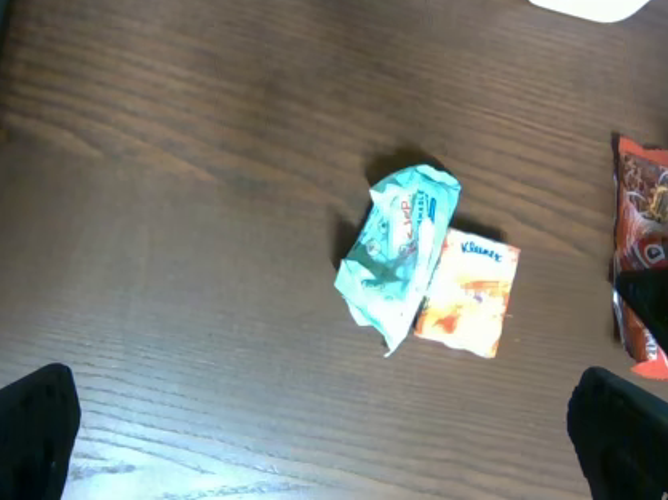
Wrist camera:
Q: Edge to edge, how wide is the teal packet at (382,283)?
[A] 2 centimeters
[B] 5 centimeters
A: B
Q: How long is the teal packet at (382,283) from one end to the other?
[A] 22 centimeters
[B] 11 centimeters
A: B
